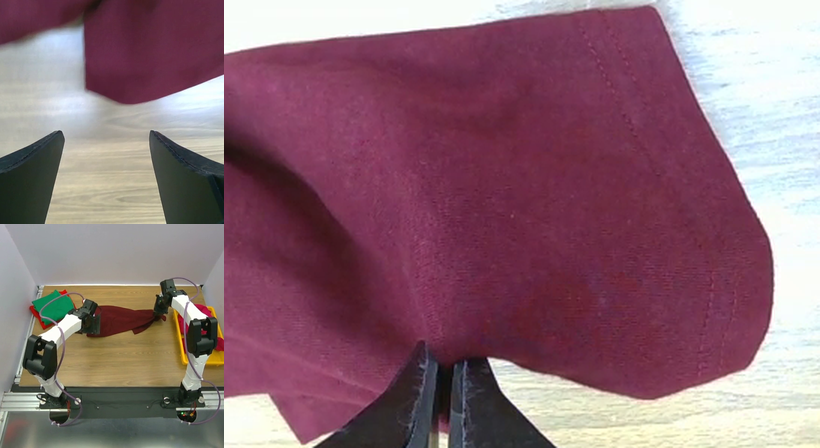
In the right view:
Work out how far point (759, 247) is from the camera's viewpoint. In centimeters, please.
about 19 centimetres

Estimate the camera's range to the maroon cloth near (440, 198). In centimeters, please.
about 17 centimetres

How far do you reckon point (717, 149) is from the maroon cloth near (440, 198), in centimeters?
about 8 centimetres

How far away from the viewer does point (739, 17) sit, in centimeters?
about 18 centimetres

Please report the distance between the lens and point (519, 288). In centimeters, please.
about 17 centimetres

Find the distance between point (717, 149) and the camera. In centimeters, please.
about 19 centimetres

